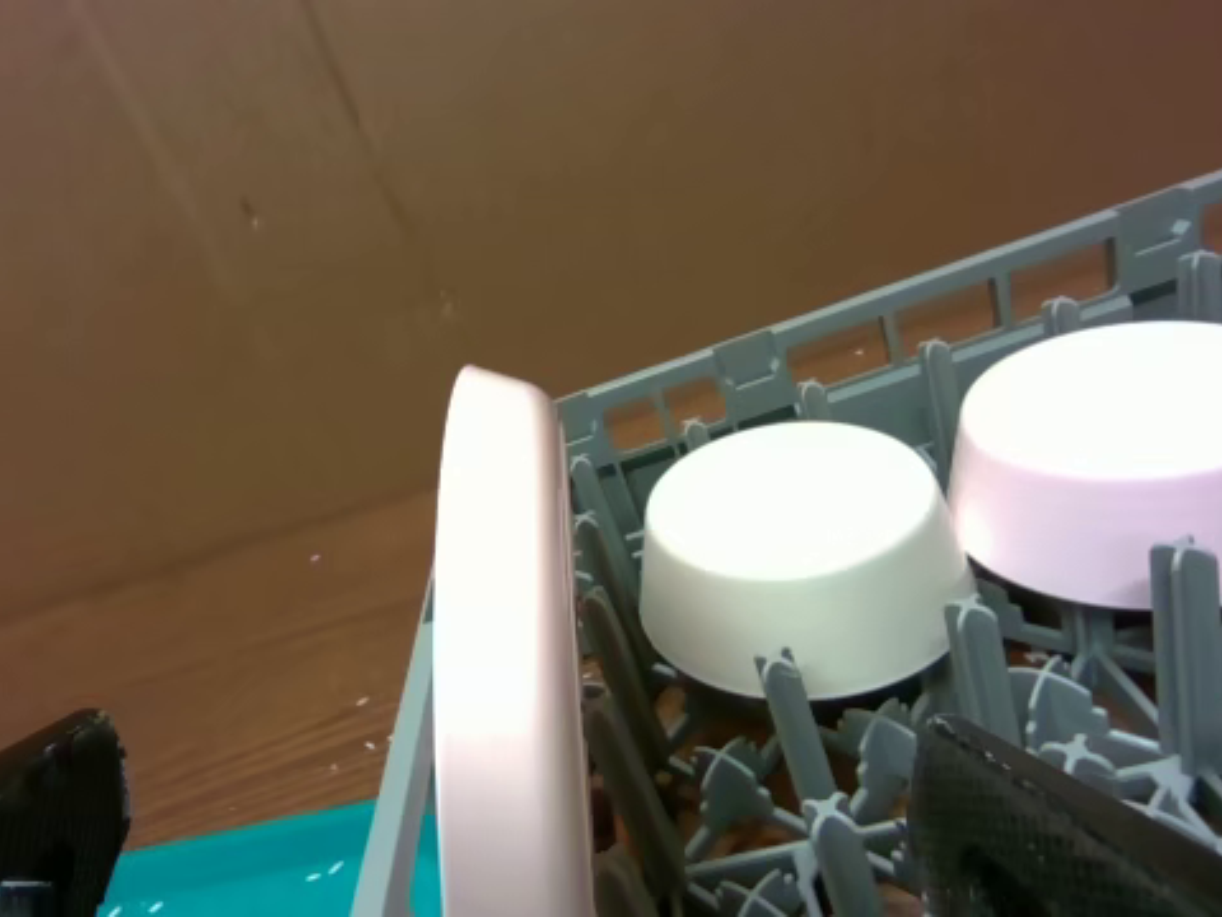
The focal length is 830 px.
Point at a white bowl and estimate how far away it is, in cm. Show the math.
Location: (803, 559)
Opposite edges: (645, 560), (966, 560)
Span in the image = 966 − 645 = 321 px
True span ≈ 10.3 cm
Depth = focal length × true span / span in the image = 830 × 10.3 / 321 = 26.6 cm
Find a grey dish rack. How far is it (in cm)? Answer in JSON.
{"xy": [1215, 762], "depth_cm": 22.9}
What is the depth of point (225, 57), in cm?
53.8
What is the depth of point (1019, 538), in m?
0.266
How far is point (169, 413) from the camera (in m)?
0.662
